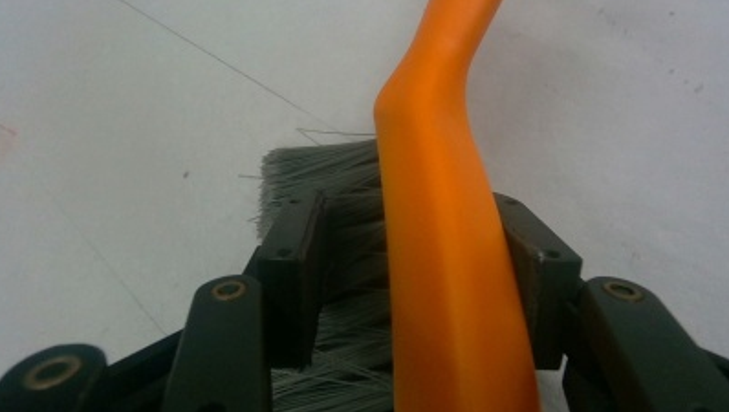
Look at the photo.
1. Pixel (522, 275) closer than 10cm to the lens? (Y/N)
Y
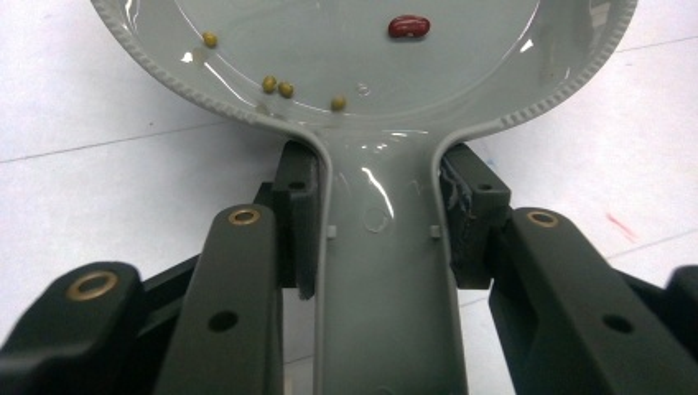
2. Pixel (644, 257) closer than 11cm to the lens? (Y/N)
N
